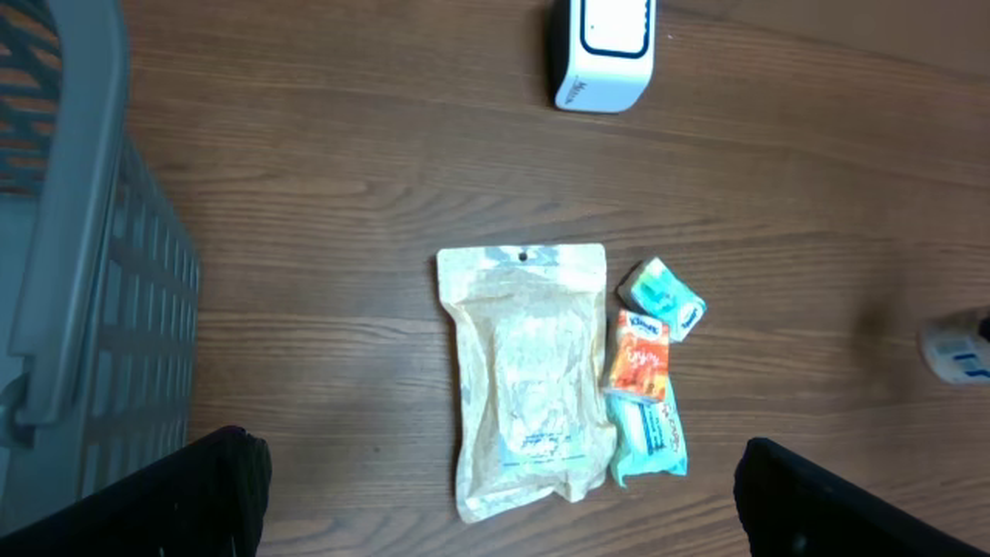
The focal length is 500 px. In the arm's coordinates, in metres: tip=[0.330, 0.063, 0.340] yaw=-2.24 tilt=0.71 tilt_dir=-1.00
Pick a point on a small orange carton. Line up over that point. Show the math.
Small orange carton: pixel (638, 376)
Spot straight below the gripper: (382, 400)
Offset right in the image ≈ 0.213 m
Offset up in the image ≈ 0.021 m
Image right, in the arm's axes = (cos(yaw), sin(yaw)) = (cos(-2.24), sin(-2.24)) = (-0.620, -0.784)
Image up, in the arm's axes = (-sin(yaw), cos(yaw)) = (0.784, -0.620)
Move = offset right × image right + offset up × image up = 0.213 × (-0.620, -0.784) + 0.021 × (0.784, -0.620) = (-0.116, -0.180) m
Goal = tip + move = (0.330, 0.063) + (-0.116, -0.180) = (0.214, -0.117) m
Distance to move = √((-0.116)² + (-0.180)²) = 0.214 m
Lined up before the move (within 0.02 m)? 0.214 ≥ 0.02, so no
